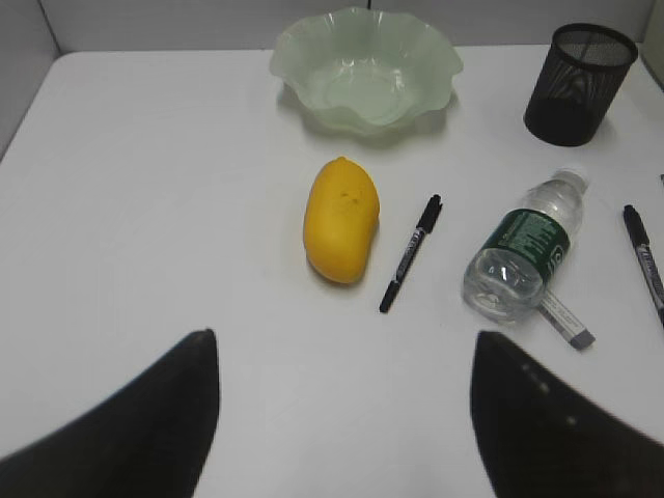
Would a rightward swipe starting at the bottle at column 508, row 275, as seen by the camera, head toward the mango?
Answer: no
In a horizontally flipped copy of this photo, which side would the mango be on compared with the bottle at column 508, row 275, right or left?
Answer: right
